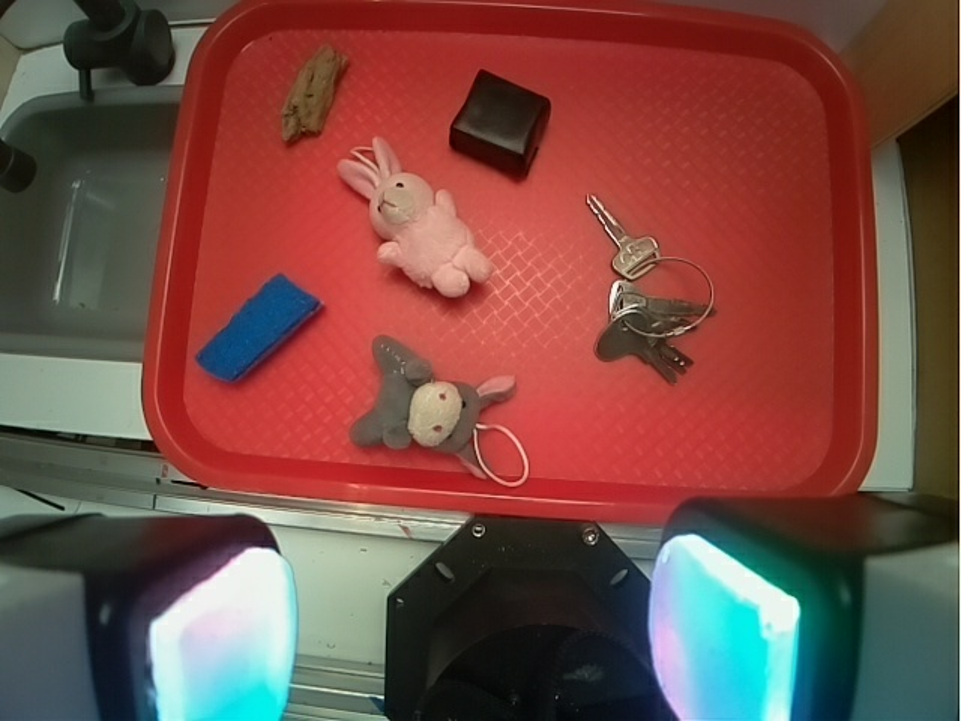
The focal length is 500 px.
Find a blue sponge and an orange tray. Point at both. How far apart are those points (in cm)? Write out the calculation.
Blue sponge: pixel (259, 328), depth ≈ 27.0 cm
Orange tray: pixel (840, 299), depth ≈ 27.7 cm
Gap in the image plane ≈ 33.5 cm
Depth gap = 27.7 - 27.0 = 0.7 cm
Distance = sqrt(gap in the image plane^2 + depth gap^2) = sqrt(33.5^2 + 0.7^2) = 33.5 cm
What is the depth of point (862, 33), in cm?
25.7
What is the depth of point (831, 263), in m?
0.281
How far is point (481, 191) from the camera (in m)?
0.291
